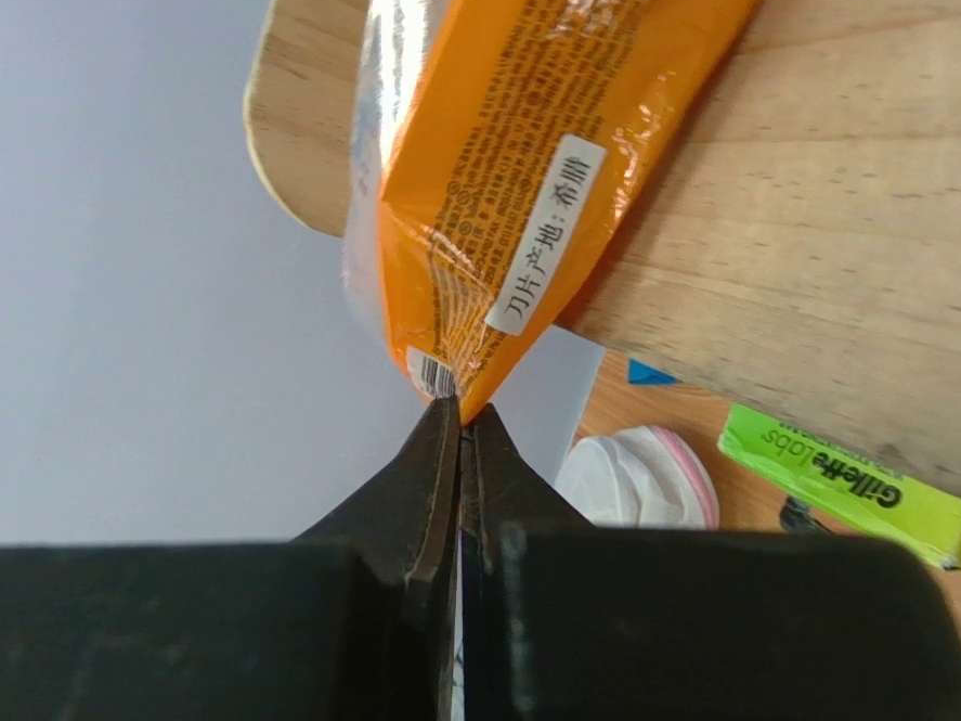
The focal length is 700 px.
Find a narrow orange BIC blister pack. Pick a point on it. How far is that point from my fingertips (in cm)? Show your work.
Where the fingertips would meet: at (456, 409), depth ≈ 14.9 cm
Narrow orange BIC blister pack: at (591, 25), depth ≈ 10.3 cm
Forward = object depth − fingertip depth = 10.3 − 14.9 = -4.6 cm
Right of the fingertips ≈ 2.0 cm
Down from the fingertips ≈ -6.2 cm
Total distance = √(forward² + right² + down²) = √((-4.6)² + 2.0² + (-6.2)²) = 8.0 cm
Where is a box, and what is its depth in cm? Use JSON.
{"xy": [888, 505], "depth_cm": 22.7}
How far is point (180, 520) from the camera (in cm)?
70.9
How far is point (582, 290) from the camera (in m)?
0.127
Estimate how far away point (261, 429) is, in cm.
71.3
